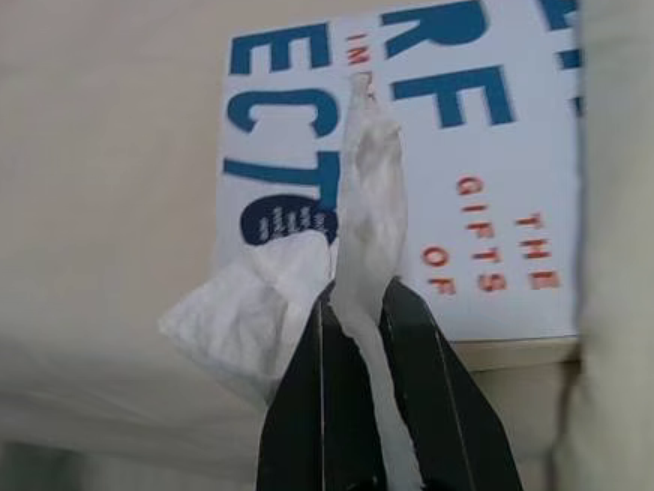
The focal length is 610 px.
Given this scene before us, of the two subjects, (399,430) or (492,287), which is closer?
(399,430)

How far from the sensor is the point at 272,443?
72 mm

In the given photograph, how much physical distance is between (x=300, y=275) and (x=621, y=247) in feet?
0.275

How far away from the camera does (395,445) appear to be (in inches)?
2.82

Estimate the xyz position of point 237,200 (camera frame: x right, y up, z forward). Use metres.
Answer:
(-0.030, 0.015, 0.203)

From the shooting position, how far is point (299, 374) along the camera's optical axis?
0.080m

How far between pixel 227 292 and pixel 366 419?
58mm

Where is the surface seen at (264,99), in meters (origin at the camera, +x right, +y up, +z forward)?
(-0.023, 0.053, 0.217)

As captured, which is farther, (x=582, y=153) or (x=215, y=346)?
(x=582, y=153)

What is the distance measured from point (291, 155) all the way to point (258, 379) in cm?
10.3

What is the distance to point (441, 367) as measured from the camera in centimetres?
8.0

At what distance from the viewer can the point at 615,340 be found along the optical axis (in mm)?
149

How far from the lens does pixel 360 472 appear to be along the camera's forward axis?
0.068 m

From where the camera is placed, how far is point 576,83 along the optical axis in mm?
190

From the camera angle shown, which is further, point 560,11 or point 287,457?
point 560,11

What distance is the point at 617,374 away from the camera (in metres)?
0.148

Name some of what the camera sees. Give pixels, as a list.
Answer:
- white tissue (362,195)

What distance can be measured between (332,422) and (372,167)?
49 mm
